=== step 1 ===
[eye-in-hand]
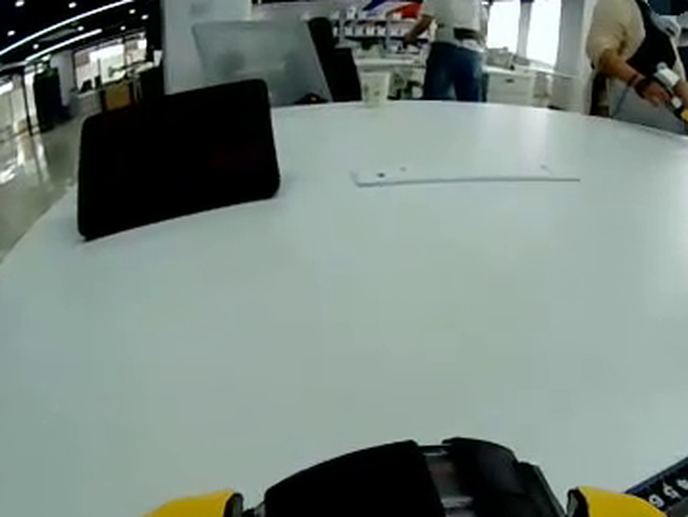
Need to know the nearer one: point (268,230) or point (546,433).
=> It looks like point (546,433) is nearer.
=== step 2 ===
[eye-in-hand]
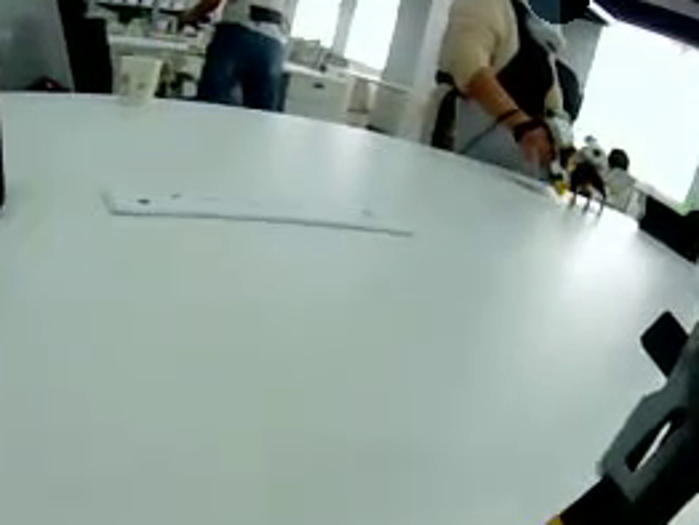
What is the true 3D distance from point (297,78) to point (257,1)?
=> roughly 1.378 m
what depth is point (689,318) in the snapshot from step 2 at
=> About 0.823 m from the camera.
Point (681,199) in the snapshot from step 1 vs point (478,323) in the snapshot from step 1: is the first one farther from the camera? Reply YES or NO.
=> YES
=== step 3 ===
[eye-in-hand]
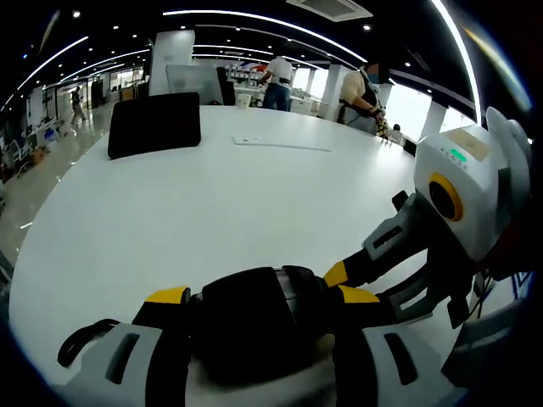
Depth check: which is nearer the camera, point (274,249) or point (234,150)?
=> Point (274,249) is closer.
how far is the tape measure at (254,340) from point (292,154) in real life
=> 0.432 m
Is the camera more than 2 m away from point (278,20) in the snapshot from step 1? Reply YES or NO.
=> NO
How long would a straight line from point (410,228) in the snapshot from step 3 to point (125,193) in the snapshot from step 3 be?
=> I'd say 0.352 m.
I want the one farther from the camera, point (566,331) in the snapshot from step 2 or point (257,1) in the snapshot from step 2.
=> It's point (257,1) in the snapshot from step 2.
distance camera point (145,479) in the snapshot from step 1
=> I'd estimate 0.158 m.
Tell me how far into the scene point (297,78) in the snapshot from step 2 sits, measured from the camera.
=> It's 3.773 m away.
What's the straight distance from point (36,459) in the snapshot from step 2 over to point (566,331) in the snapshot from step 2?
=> approx 0.467 m
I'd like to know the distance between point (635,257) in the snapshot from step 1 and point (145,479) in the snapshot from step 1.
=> Roughly 0.420 m in a straight line.
